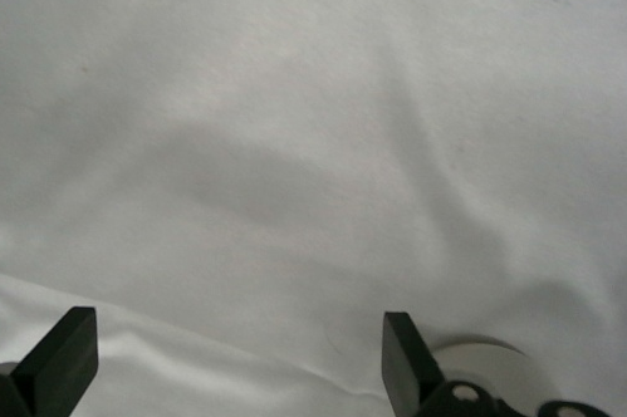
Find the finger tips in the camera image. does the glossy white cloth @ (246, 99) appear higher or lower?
Higher
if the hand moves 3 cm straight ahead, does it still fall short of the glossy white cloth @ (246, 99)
Yes
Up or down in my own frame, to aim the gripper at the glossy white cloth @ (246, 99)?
Up
